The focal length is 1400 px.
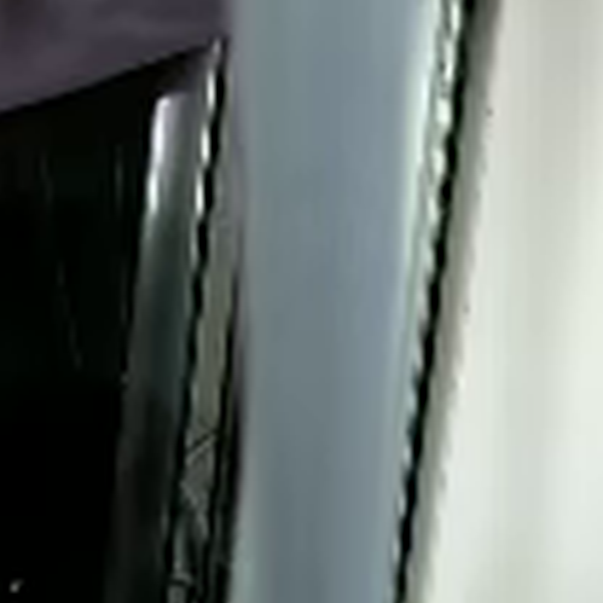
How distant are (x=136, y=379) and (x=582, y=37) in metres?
0.12

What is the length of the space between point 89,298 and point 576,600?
0.13m

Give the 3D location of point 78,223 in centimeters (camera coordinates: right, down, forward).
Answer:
(-4.6, -1.6, 28.9)

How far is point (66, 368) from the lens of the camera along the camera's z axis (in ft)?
0.95

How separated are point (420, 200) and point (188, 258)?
5.1cm

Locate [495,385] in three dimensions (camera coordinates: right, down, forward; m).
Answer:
(0.042, 0.018, 0.302)

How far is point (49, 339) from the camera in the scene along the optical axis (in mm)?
288

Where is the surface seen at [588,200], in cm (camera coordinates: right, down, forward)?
(6.2, -2.2, 30.4)

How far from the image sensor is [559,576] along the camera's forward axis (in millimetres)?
305

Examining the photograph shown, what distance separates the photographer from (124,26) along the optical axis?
10.65 inches

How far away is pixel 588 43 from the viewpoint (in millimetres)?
304

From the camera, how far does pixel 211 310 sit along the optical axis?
29.4 cm

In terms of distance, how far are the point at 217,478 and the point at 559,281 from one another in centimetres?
8.5

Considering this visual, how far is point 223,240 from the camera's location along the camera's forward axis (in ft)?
0.96

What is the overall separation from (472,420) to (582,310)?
0.111 ft

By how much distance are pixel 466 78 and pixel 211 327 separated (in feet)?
0.25

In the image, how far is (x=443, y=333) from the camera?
0.984ft

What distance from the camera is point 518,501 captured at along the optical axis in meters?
0.30
